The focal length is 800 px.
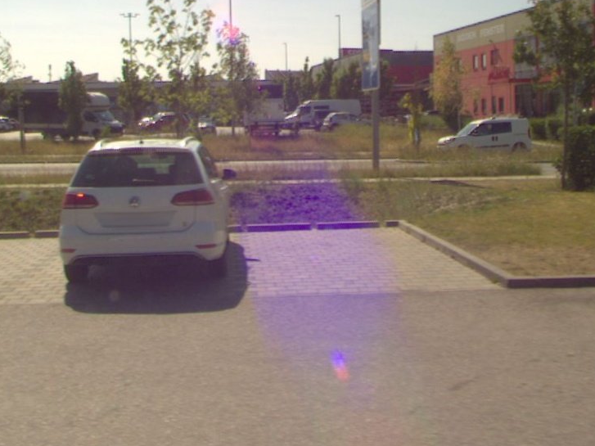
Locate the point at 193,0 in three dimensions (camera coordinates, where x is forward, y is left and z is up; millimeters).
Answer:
(16523, 2205, 4506)

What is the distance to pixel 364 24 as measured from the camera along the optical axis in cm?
2611

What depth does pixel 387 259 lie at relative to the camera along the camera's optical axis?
32.4 ft

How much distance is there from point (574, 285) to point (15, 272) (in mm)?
6052

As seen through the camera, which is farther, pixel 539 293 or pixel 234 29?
pixel 234 29

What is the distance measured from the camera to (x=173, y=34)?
54.0ft

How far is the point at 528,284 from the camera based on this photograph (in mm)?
7871

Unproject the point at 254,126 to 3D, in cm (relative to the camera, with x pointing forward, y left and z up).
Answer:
(5200, 286, 606)

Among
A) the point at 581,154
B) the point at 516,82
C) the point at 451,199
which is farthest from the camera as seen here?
the point at 516,82

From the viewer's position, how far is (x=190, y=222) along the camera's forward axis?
7827mm

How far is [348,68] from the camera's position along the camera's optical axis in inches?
2815

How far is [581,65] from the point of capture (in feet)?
59.5

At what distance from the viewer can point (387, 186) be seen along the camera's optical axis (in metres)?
20.7

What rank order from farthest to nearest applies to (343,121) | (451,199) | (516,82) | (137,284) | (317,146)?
(516,82) > (343,121) > (317,146) > (451,199) > (137,284)

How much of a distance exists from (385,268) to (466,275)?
3.11 feet

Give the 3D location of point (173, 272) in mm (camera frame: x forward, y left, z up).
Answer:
(9173, 1412, -532)

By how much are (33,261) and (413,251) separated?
485 cm

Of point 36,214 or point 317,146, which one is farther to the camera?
point 317,146

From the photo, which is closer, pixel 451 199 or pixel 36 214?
pixel 451 199

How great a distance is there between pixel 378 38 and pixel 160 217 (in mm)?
17476

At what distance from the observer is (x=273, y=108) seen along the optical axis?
170 ft

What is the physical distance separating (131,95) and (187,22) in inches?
1981

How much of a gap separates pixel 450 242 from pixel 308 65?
40.9 metres
